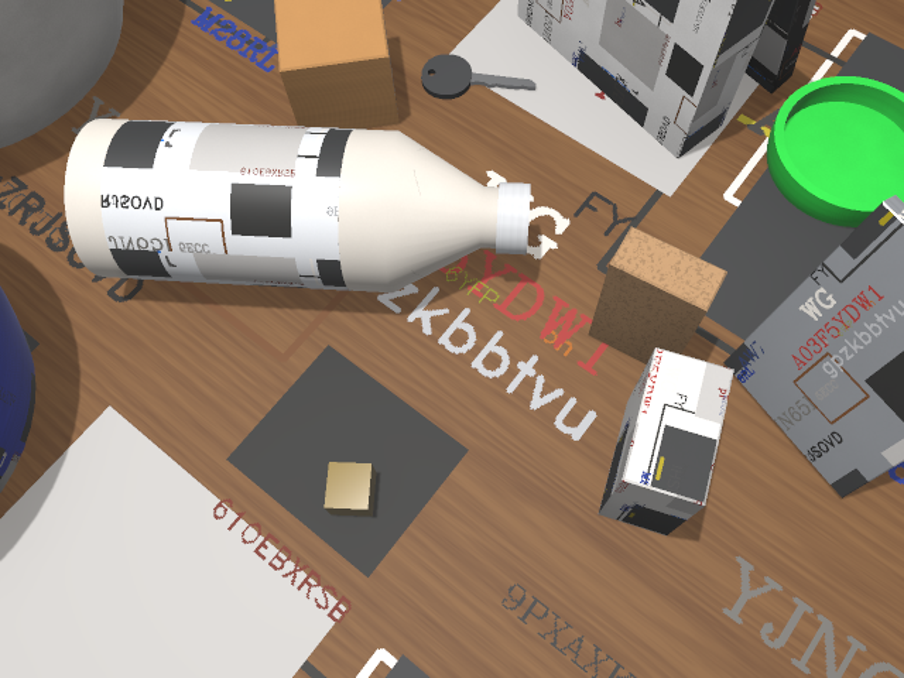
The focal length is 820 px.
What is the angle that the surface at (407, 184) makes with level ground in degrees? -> 31
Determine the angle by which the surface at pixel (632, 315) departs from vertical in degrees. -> 0
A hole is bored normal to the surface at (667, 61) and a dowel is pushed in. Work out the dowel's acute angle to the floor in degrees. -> 0
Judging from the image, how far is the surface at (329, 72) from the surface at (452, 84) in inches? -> 3
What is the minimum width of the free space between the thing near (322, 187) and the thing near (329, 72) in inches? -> 1
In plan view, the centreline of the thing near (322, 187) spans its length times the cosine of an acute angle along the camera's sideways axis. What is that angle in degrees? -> 4
